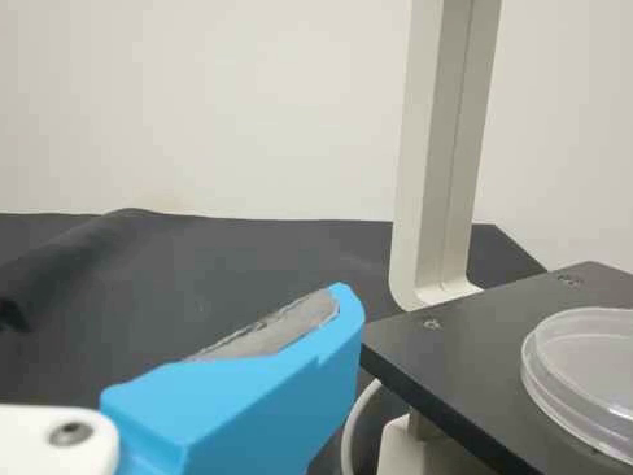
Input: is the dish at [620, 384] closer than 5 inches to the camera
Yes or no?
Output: no
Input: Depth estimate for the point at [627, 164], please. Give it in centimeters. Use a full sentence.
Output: The camera sees the point at [627, 164] at a depth of 100.5 centimeters.
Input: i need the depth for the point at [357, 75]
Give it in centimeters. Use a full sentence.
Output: The point at [357, 75] lies at roughly 100.6 centimeters from the camera.
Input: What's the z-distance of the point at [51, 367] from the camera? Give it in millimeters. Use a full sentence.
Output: The point at [51, 367] has a depth from the camera of 552 millimeters.
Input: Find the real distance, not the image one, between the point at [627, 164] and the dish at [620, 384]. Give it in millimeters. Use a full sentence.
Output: distance from the point at [627, 164] to the dish at [620, 384] is roughly 894 millimeters
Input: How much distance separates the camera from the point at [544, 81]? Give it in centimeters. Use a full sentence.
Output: The distance from the camera to the point at [544, 81] is 96.8 centimeters.
